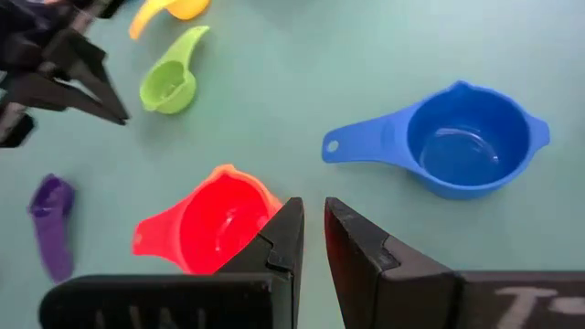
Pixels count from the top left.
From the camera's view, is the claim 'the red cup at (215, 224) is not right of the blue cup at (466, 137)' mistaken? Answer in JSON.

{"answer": "no"}

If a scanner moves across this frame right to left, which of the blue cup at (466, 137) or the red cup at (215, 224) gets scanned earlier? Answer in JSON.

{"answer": "the blue cup"}

